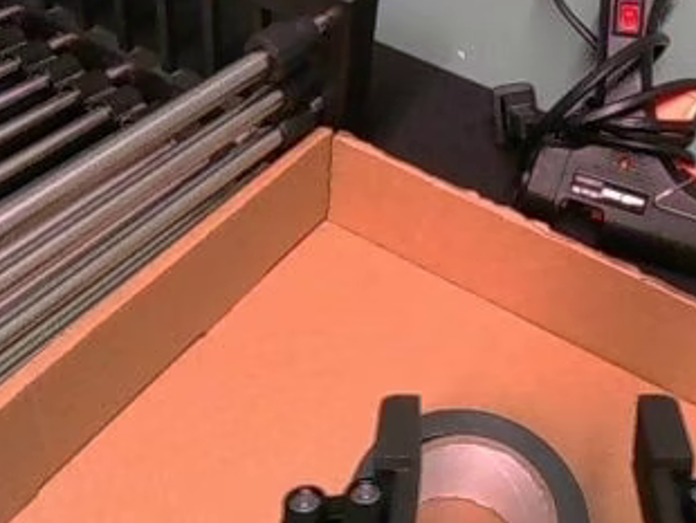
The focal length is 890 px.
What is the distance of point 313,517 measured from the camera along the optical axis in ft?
0.529

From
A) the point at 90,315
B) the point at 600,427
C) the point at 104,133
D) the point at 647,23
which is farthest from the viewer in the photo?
the point at 104,133

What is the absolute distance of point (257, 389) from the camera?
0.274 m

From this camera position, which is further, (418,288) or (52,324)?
(418,288)

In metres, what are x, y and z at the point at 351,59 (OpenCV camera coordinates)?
(0.001, -0.066, 0.288)

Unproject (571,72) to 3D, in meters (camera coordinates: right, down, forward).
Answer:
(0.094, -0.080, 0.361)

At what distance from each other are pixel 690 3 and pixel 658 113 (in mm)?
48

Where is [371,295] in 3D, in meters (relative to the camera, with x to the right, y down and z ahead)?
(0.009, 0.011, 0.301)

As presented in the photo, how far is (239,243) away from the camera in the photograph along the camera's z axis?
0.280 metres

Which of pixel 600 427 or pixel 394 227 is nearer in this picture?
pixel 600 427

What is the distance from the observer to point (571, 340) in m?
0.289

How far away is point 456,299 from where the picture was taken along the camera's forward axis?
302 millimetres

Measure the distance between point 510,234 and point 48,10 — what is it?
0.222 m

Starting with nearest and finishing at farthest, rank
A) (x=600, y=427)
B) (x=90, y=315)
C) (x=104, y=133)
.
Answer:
(x=90, y=315) → (x=600, y=427) → (x=104, y=133)

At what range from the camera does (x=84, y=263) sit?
0.794 ft

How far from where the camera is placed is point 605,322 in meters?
0.276

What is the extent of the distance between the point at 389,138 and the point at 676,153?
119 millimetres

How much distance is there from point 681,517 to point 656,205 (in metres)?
0.170

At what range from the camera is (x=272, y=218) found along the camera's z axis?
29.1 cm

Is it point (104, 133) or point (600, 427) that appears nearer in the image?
point (600, 427)

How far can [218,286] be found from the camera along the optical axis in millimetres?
281

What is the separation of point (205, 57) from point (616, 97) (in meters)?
0.154
